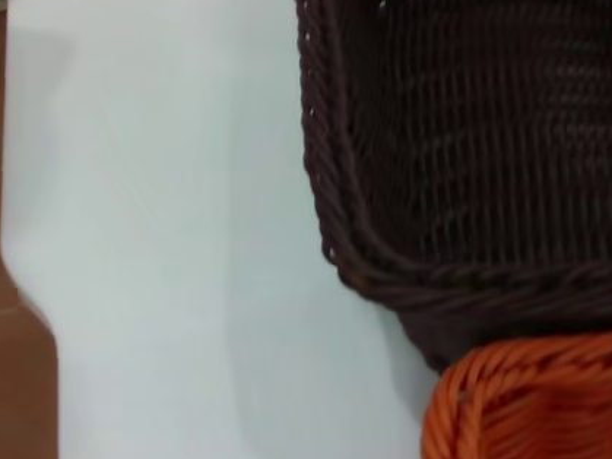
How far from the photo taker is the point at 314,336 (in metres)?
0.36

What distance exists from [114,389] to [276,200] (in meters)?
0.11

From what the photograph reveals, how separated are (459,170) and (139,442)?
0.603ft

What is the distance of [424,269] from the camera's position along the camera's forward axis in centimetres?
26.1

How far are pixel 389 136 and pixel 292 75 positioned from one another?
0.254 feet

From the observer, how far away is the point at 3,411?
3.885 feet

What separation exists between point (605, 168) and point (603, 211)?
25 millimetres

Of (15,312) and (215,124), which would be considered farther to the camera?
(15,312)

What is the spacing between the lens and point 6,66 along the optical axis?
46.7cm

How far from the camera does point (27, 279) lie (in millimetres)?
382

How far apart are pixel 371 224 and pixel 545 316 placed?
60mm

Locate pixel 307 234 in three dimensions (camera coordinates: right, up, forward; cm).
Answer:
(0.1, -0.2, 39.2)

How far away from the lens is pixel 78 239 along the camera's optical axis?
393 millimetres

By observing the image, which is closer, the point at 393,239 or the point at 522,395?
the point at 522,395

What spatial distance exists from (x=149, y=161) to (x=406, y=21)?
0.16 metres

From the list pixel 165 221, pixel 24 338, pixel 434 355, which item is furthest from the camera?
pixel 24 338

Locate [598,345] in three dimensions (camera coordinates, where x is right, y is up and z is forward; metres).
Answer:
(0.084, -0.034, 0.258)

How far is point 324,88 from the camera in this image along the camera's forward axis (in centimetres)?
32.0

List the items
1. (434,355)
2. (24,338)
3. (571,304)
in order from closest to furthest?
(571,304), (434,355), (24,338)

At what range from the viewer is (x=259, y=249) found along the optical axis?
0.39m

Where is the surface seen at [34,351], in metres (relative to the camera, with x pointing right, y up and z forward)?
(-0.383, -0.172, 1.239)

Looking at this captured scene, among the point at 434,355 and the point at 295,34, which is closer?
the point at 434,355

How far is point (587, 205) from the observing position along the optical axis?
390 mm
